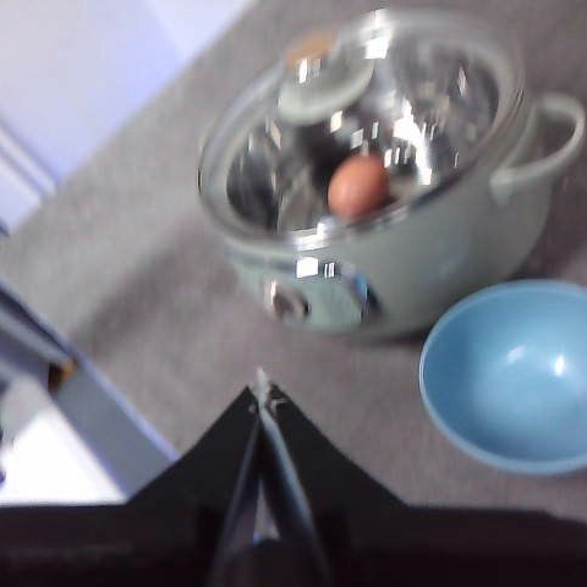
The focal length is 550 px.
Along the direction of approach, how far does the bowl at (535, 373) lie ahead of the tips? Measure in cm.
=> 19.6 cm
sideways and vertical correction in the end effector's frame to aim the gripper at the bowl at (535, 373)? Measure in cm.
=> 17.5 cm to the right, 10.5 cm down
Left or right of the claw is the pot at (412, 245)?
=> right
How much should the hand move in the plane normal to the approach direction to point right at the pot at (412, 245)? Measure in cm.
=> 9.0 cm to the right, 2.1 cm down
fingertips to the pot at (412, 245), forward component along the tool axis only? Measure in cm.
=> 20.3 cm
